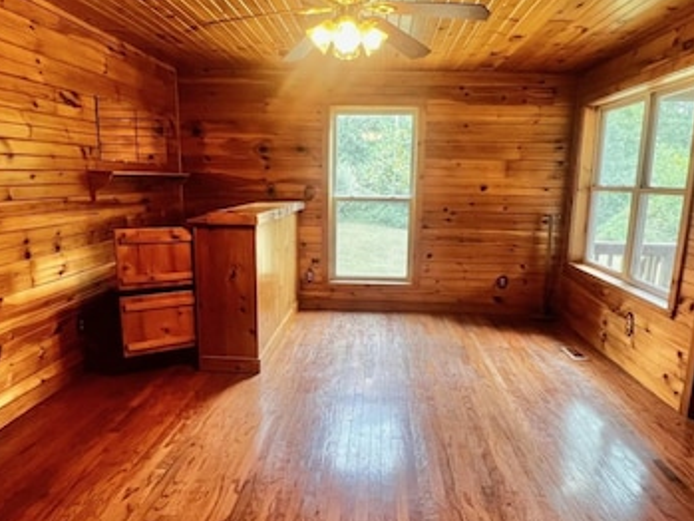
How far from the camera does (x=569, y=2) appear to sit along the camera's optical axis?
2.96m

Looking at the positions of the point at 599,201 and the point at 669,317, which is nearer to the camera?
the point at 669,317

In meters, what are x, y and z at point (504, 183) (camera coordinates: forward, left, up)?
(5.01, -1.59, 0.76)

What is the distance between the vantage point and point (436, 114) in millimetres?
4955

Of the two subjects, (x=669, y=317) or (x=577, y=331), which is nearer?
(x=669, y=317)

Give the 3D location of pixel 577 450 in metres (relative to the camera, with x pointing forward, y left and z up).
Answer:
(2.54, -1.21, -1.00)

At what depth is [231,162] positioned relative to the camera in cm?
512

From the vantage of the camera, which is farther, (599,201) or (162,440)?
(599,201)

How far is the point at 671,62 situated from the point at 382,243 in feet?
9.48

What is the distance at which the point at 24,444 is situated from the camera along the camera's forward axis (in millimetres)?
2563

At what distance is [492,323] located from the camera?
16.1 ft

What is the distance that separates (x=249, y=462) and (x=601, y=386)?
2.44 m

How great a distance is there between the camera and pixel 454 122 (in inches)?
195

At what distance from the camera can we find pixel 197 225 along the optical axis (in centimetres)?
345

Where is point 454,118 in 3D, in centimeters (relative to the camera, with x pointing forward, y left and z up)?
(495, -107, 140)

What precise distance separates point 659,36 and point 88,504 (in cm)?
433

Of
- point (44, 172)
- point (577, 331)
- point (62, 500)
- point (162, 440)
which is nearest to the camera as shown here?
point (62, 500)

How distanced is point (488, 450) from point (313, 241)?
3.16 metres

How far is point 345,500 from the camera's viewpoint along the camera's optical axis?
6.96 ft

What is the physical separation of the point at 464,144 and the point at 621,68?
1.48 meters

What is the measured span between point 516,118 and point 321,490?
4052 millimetres

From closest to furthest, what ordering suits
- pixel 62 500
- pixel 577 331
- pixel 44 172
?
pixel 62 500
pixel 44 172
pixel 577 331

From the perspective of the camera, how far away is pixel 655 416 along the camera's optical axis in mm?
2910
